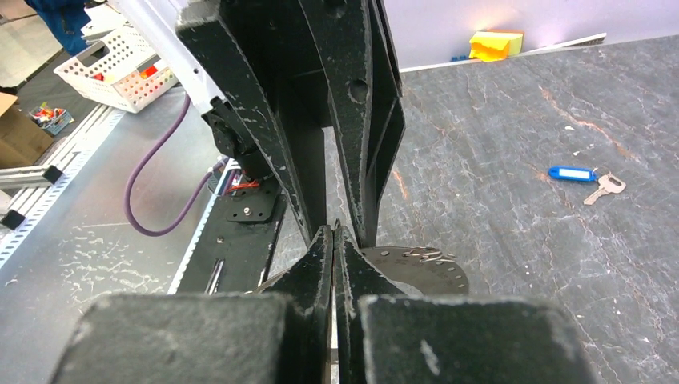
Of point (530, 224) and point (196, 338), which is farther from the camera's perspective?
point (530, 224)

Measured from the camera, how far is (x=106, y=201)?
594 mm

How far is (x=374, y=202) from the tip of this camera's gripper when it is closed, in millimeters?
34

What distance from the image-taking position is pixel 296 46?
0.146 meters

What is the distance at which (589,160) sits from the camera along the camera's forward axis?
0.420 m

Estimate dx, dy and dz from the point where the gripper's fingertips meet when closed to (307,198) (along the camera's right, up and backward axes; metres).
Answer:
(-0.013, 0.014, -0.016)

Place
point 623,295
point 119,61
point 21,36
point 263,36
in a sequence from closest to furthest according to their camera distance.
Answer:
point 263,36
point 623,295
point 119,61
point 21,36

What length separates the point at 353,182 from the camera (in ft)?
0.504

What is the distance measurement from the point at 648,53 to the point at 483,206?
377 mm

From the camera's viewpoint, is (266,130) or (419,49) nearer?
(266,130)

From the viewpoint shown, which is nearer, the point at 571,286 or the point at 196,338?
the point at 196,338

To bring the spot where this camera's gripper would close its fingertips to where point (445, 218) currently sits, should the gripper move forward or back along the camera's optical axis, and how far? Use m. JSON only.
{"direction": "forward", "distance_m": 0.268}

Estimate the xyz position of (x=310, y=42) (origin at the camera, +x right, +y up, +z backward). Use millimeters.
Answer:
(-12, 63, -145)

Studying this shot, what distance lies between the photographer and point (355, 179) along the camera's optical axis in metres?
0.153

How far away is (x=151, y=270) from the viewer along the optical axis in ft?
1.545

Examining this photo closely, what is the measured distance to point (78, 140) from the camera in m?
0.754

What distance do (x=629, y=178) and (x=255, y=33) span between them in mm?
449

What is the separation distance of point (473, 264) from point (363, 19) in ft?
1.050

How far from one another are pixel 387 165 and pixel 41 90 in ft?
14.042

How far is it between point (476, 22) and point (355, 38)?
612mm

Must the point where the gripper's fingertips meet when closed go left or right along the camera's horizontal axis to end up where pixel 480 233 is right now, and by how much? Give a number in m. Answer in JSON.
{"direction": "right", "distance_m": 0.165}

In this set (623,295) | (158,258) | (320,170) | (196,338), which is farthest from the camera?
(158,258)

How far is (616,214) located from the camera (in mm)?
369

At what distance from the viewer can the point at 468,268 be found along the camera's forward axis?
371mm

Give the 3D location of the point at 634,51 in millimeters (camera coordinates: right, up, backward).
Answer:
(449, 215, -520)

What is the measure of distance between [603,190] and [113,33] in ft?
3.687

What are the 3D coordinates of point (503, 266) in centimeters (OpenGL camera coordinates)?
(17.4, -7.8, -36.3)
